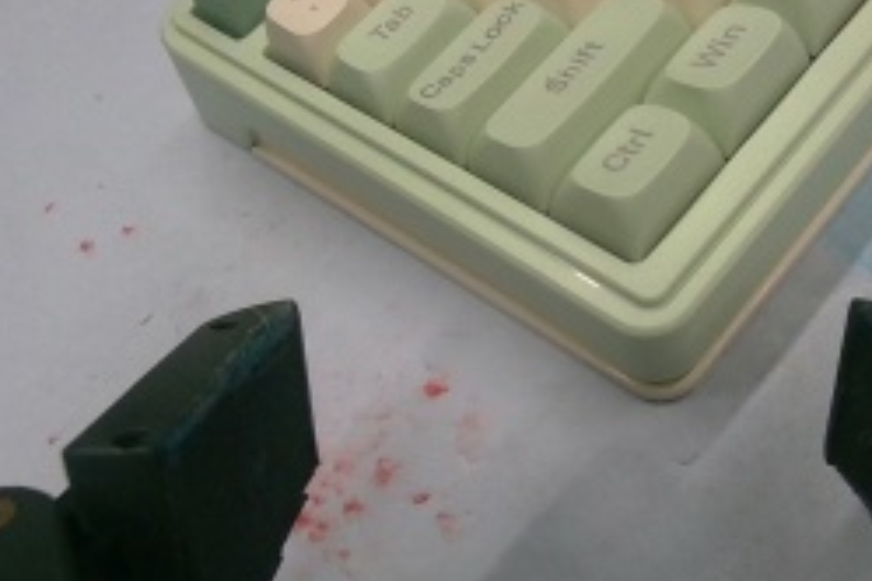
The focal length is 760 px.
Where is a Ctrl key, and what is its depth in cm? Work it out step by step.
Position in the image: (639, 180)
Endpoints: (590, 235), (686, 120)
Span in pixels = sqrt((686 - 590)^2 + (235 - 120)^2) = 150 px
True span: about 2.2 cm
Depth = focal length * true span / span in pixels = 760 * 2.2 / 150 = 11.1 cm
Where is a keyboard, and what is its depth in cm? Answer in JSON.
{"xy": [600, 138], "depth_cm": 11.8}
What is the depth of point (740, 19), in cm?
11.9
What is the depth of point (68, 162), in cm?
20.5
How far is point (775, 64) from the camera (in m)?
0.117
